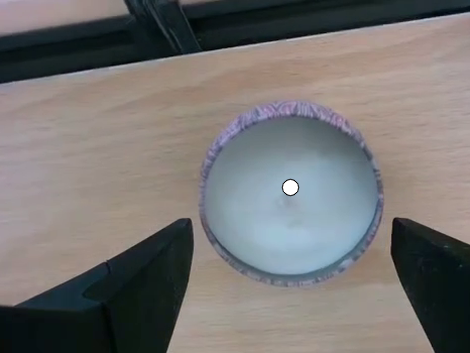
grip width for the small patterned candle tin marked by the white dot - 2.4 in
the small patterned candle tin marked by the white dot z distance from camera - 4.4 in
